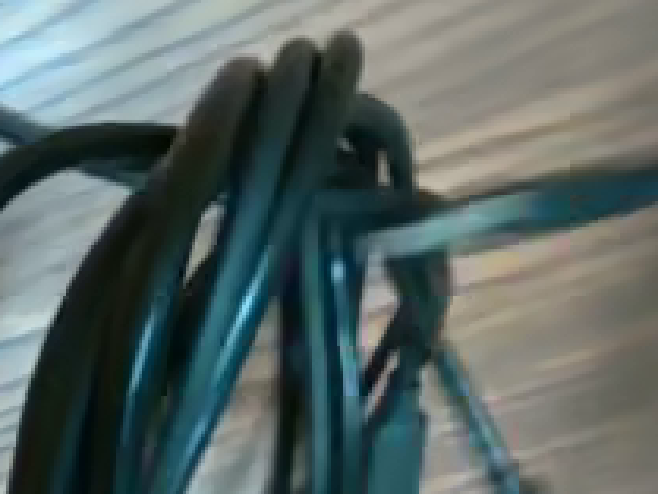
Which of pixel column 272, row 357 and pixel column 602, row 287 is at the front, depth-wise?
I'd say pixel column 272, row 357.
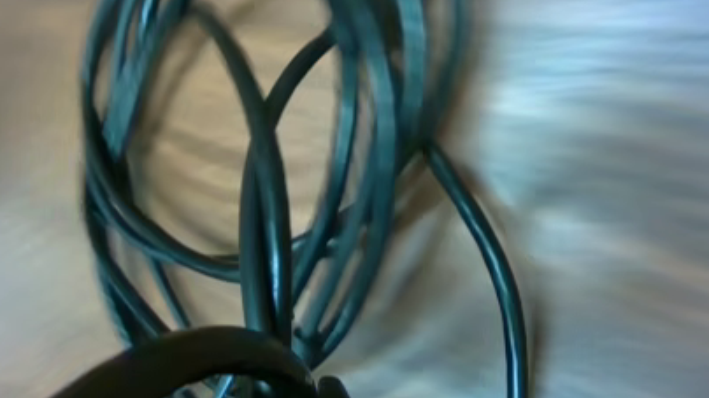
Which of pixel column 62, row 372 and pixel column 404, row 319 is at the front, depth-wise?
I'd say pixel column 404, row 319.
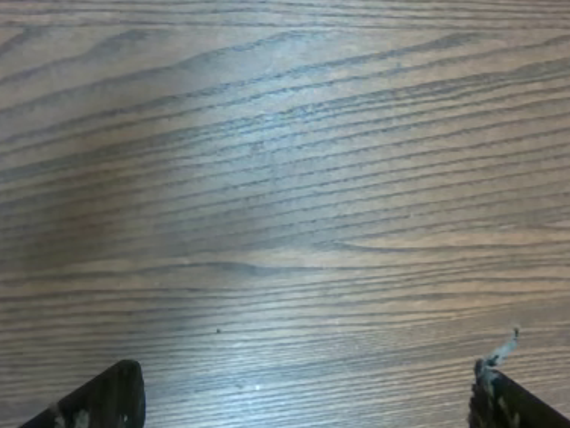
Which of pixel column 569, row 390 and pixel column 551, row 421 is at the front, depth-wise?
I'd say pixel column 551, row 421.
